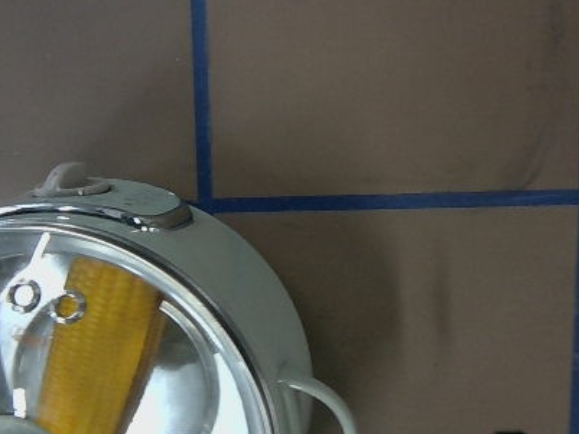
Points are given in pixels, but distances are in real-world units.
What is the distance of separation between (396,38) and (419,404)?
0.784 ft

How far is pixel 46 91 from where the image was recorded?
0.447 m

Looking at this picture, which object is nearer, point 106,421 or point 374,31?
point 106,421

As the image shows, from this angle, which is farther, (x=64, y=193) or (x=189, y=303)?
(x=64, y=193)

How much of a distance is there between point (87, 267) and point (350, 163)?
0.173 metres

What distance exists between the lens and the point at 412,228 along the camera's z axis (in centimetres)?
42.8

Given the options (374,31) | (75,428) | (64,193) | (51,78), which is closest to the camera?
(64,193)

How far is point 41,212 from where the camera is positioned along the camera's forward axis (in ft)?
1.073

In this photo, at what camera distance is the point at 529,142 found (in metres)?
0.412

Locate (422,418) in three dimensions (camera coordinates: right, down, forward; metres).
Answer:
(0.088, 0.135, 0.444)

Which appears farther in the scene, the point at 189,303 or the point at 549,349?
the point at 549,349

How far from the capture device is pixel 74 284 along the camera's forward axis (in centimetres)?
36.8

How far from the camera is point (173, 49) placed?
432 mm

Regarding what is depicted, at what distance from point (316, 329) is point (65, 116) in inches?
8.66

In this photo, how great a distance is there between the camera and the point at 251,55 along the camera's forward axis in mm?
426

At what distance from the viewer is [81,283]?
1.202ft

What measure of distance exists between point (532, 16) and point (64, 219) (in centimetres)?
29.4

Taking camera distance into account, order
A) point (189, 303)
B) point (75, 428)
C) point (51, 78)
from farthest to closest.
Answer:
point (51, 78)
point (75, 428)
point (189, 303)

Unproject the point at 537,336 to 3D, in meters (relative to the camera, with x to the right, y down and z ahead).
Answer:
(0.160, 0.077, 0.427)

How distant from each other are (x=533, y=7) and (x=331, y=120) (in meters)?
0.140

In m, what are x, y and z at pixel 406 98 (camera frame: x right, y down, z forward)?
(0.073, -0.074, 0.418)

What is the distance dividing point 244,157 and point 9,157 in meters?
0.162

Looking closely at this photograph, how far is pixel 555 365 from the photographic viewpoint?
42.8 centimetres
